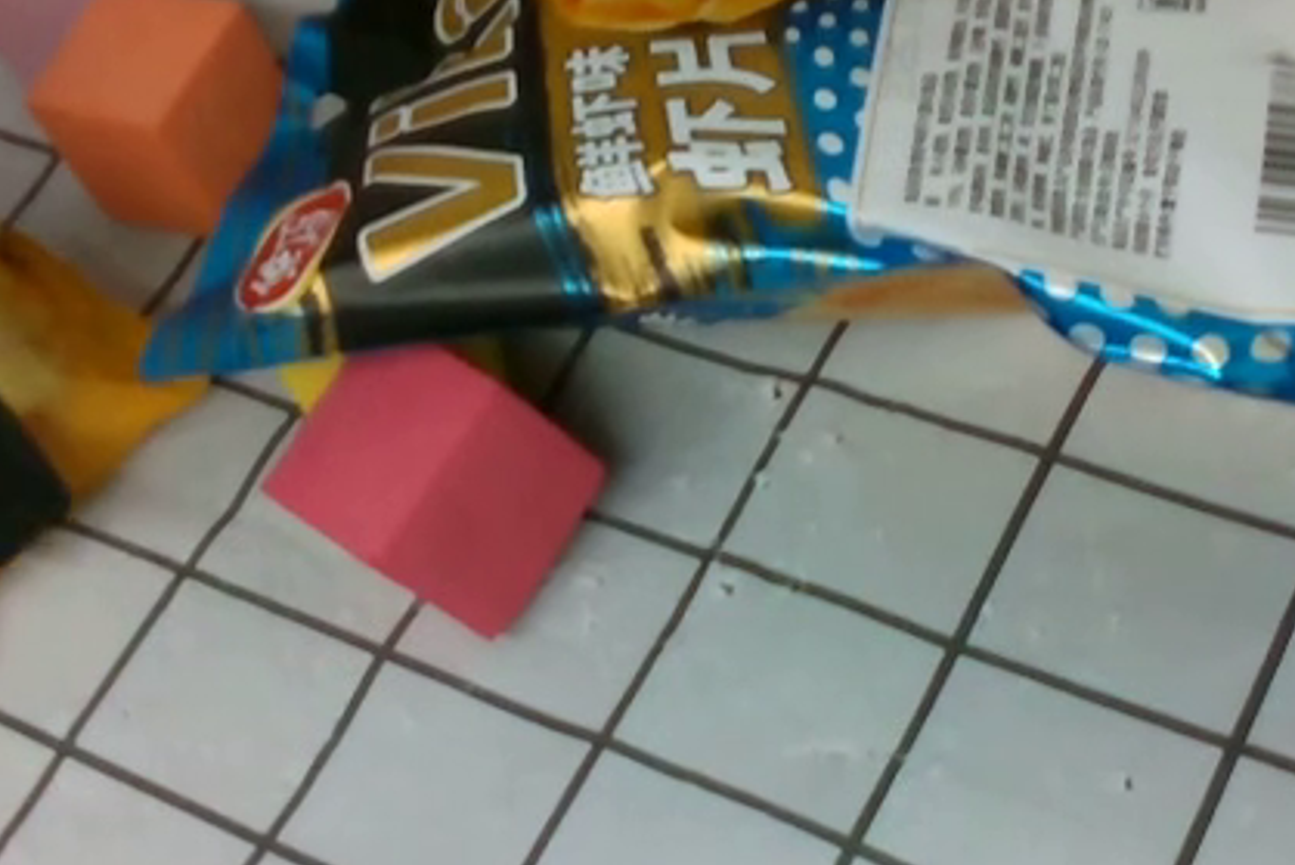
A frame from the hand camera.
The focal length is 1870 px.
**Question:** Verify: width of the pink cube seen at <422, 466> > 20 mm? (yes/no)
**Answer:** Yes.

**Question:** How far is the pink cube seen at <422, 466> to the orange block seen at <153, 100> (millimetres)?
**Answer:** 116 mm.

